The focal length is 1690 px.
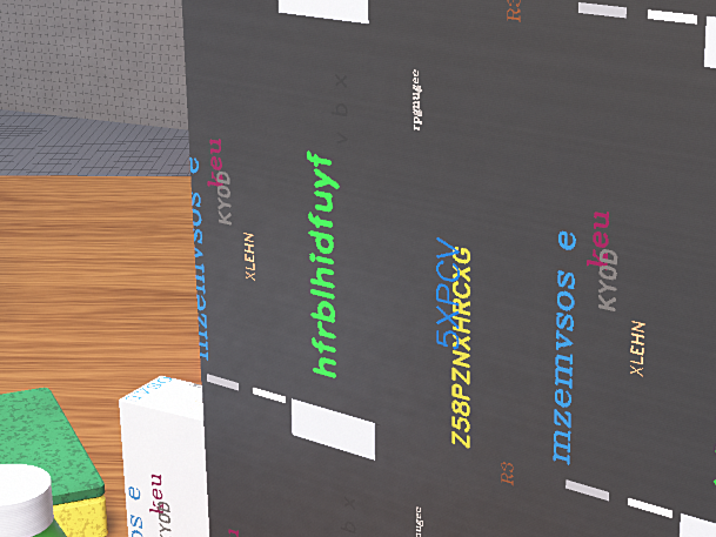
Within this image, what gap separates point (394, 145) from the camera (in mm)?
331

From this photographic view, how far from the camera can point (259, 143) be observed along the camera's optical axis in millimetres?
352

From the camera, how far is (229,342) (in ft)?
1.226

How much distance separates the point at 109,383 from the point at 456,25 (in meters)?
0.581

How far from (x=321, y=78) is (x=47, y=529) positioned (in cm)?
25.9

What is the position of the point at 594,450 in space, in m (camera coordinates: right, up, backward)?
(0.045, -0.035, -0.322)

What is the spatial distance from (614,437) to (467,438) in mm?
34

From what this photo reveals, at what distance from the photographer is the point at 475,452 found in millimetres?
340

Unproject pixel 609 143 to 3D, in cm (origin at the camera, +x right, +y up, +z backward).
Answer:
(4.5, 2.2, -30.1)

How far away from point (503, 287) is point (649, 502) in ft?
0.160

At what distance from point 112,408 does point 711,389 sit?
56.8 centimetres

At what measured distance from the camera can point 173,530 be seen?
2.225 feet

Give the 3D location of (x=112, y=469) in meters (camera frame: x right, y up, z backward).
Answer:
(-0.112, -0.092, -0.772)

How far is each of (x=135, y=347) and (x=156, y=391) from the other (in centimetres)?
23.9

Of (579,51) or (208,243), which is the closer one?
(579,51)

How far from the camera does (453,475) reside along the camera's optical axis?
13.58 inches

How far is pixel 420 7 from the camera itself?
31.8 centimetres

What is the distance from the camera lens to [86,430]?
32.00 inches

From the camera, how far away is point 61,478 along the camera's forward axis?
27.77 inches
